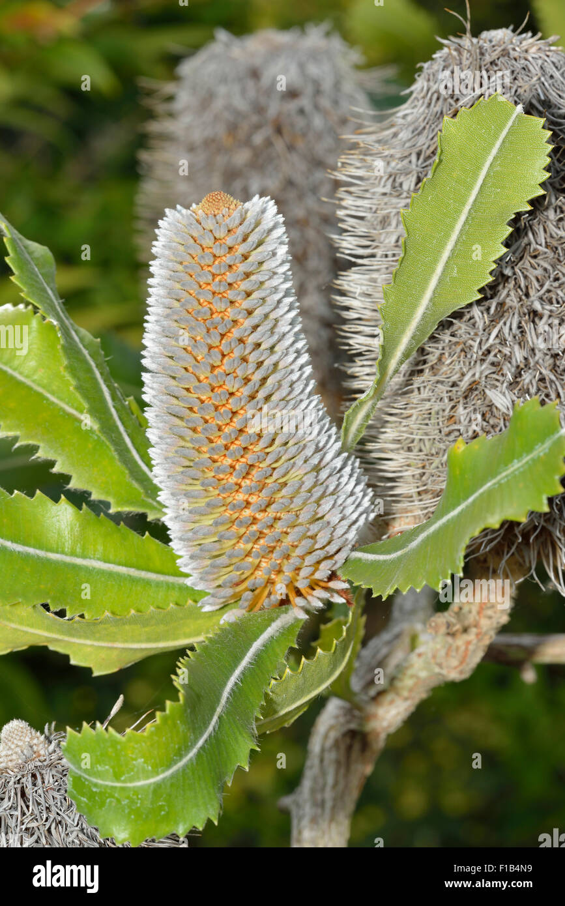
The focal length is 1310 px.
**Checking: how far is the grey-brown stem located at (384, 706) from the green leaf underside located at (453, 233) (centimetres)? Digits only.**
18.4

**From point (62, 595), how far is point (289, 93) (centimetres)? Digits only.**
39.1

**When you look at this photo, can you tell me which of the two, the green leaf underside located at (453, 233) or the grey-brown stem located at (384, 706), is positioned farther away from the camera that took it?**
grey-brown stem

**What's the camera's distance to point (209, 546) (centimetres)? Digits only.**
35.4

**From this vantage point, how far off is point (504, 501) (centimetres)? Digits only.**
29.1

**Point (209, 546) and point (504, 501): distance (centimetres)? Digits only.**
9.4

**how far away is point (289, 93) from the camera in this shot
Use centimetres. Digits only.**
67.3

